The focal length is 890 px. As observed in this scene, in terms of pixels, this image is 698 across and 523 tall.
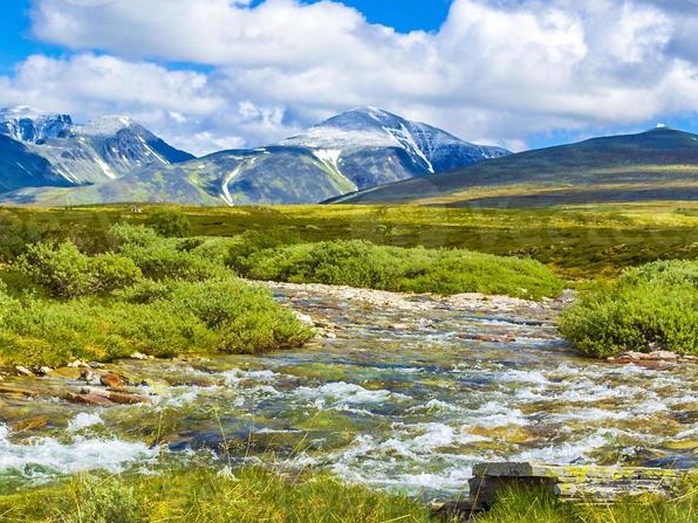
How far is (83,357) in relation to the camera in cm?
2174

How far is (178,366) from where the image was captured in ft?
73.2

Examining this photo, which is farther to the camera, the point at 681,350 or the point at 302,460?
the point at 681,350

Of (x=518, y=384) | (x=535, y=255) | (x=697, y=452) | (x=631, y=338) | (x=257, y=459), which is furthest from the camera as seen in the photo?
(x=535, y=255)

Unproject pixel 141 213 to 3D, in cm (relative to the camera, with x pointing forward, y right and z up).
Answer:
(6852, -1647, 378)

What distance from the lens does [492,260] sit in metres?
52.4

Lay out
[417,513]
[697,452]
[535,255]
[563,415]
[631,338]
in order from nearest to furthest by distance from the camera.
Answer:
[417,513] → [697,452] → [563,415] → [631,338] → [535,255]

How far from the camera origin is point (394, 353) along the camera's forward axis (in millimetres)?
26042

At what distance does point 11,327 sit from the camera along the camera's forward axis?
21008 millimetres

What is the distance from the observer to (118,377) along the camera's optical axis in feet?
64.9

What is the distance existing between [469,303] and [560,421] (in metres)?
24.9

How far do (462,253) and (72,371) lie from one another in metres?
36.8

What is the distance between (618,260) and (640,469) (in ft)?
213

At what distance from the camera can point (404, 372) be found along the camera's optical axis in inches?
899

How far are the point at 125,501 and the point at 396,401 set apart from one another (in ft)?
38.2

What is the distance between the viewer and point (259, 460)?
40.3 ft

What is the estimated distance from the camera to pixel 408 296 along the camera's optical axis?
43398mm

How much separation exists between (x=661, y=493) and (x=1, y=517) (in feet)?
21.8

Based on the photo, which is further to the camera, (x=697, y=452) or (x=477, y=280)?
(x=477, y=280)

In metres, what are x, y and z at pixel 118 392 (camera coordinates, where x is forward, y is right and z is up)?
(18.34, -4.90, -2.82)

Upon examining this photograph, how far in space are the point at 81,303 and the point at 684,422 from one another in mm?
15485

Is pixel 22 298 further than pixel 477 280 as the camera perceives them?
No

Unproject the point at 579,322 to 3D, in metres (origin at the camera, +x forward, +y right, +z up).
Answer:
(27.99, 6.53, -1.81)
